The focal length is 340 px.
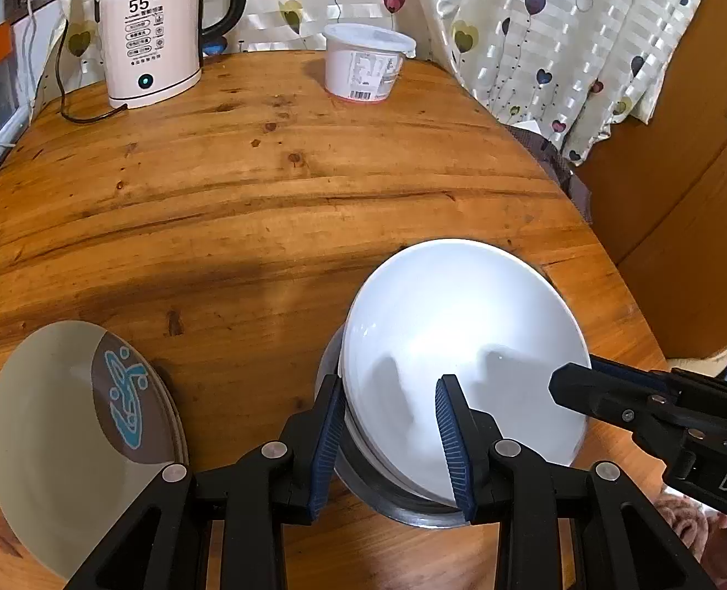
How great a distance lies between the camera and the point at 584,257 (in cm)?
30.9

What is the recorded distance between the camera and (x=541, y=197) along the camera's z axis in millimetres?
350

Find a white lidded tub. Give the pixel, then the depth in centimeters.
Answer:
(365,62), 32.9 centimeters

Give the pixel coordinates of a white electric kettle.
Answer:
(151, 40)

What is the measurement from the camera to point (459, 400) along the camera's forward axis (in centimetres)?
9.7

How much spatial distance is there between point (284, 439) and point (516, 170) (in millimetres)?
404

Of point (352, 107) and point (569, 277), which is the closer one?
point (569, 277)

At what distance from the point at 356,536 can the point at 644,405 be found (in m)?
0.155

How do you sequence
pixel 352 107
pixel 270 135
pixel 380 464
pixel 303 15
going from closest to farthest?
pixel 380 464
pixel 270 135
pixel 352 107
pixel 303 15

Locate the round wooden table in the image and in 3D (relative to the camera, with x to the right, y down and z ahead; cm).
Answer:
(236, 194), at (-10.8, -8.4, 26.3)

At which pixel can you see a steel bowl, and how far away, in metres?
(418,513), 0.128 metres

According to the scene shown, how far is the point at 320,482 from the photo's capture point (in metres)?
0.075

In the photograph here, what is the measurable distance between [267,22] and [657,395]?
66.9cm

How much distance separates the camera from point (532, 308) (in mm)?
153

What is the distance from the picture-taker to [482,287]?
15.9 cm

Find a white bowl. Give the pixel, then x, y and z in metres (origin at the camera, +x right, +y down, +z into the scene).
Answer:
(462,348), at (0.050, 0.027, 0.165)

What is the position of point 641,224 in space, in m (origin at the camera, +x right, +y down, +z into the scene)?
(0.800, -0.209, 0.718)

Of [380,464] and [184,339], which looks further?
[184,339]

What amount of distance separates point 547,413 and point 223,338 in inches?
7.38

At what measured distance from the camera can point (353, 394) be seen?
0.368 ft

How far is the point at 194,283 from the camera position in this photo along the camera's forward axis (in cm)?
21.3

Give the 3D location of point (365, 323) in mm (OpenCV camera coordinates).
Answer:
(1, 11, 132)
